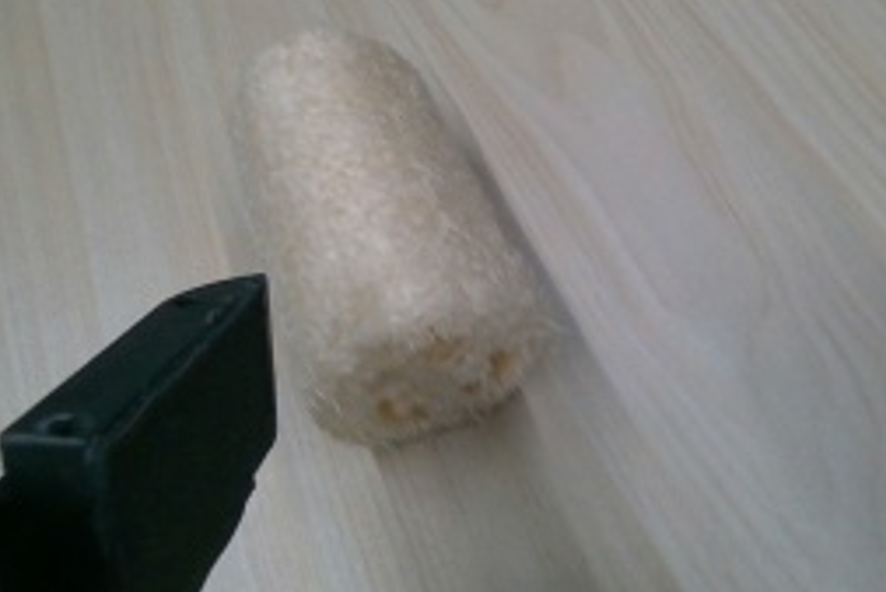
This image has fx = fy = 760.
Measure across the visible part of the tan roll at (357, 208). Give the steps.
Real span ≈ 8.8 cm
Endpoints: (277, 47), (464, 420)
Apparent span = sqrt((464 - 277)^2 + (420 - 47)^2) = 417 px
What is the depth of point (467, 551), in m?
0.15
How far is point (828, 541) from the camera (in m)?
0.15
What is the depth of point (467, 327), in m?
0.13
